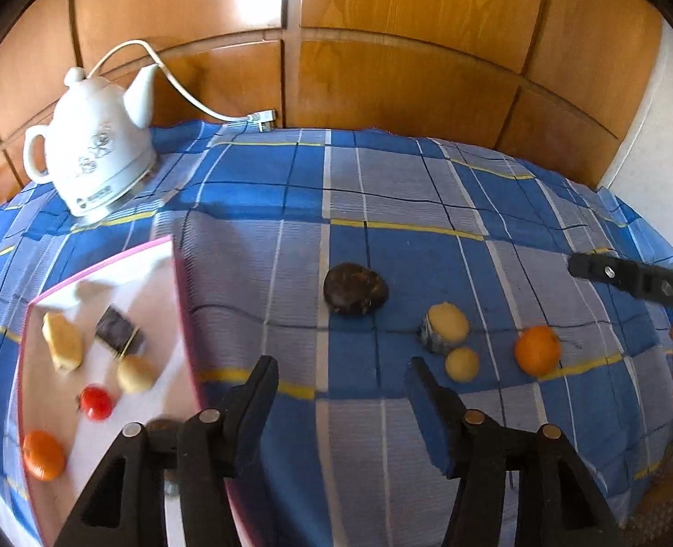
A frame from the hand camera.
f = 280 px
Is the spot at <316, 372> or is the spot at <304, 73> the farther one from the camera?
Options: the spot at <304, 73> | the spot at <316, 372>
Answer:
the spot at <304, 73>
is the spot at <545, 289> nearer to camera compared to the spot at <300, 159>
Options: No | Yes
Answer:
Yes
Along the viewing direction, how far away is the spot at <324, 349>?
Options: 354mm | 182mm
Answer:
182mm
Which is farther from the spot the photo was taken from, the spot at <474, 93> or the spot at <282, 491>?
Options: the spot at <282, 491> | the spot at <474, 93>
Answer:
the spot at <474, 93>
